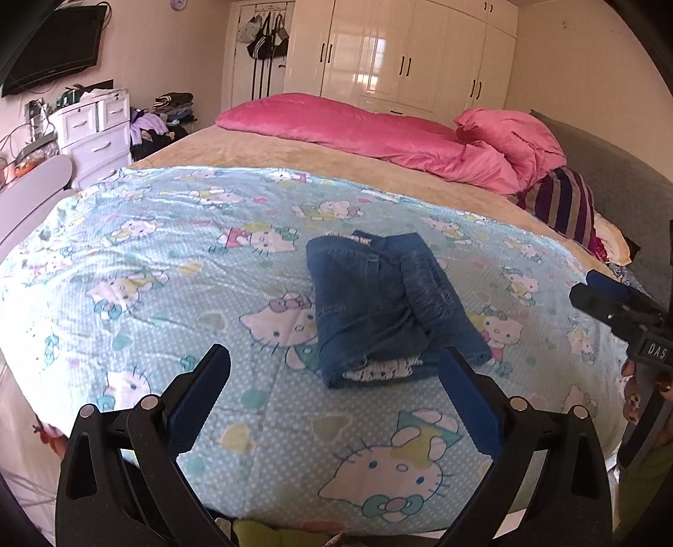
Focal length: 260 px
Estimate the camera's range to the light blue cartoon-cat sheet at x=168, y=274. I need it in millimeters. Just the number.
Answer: 287
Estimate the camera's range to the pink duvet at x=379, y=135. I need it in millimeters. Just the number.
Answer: 852
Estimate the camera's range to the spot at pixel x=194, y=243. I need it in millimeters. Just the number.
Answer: 339
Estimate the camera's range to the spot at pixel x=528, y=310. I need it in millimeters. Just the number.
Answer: 327
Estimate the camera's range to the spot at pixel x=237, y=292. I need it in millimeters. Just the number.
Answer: 286
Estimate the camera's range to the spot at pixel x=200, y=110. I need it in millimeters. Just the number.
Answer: 2192
